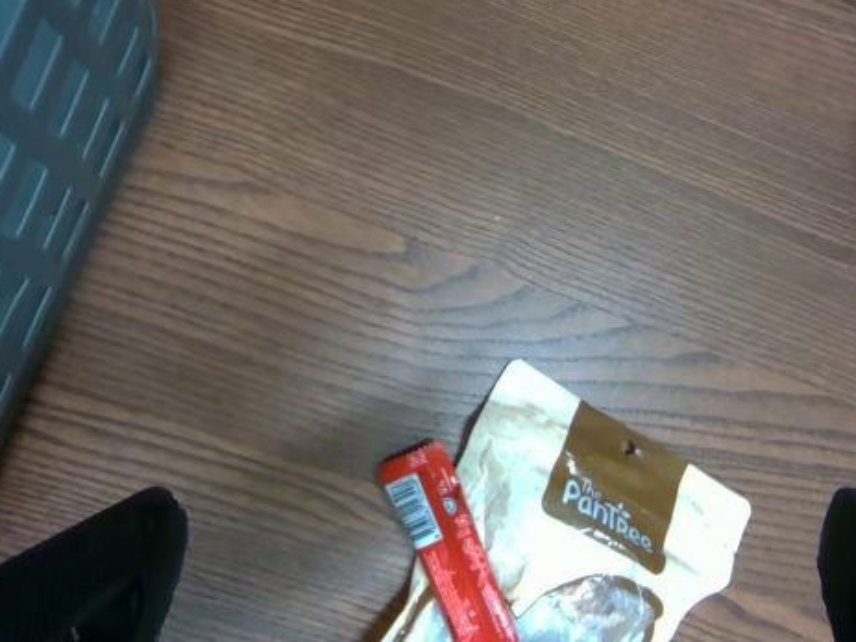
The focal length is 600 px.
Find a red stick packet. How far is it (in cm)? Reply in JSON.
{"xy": [418, 476], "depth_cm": 28.2}
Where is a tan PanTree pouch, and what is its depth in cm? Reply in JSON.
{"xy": [611, 528], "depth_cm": 28.7}
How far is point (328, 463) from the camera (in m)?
0.29
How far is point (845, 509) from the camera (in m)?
0.09
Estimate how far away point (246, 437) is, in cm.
28.2
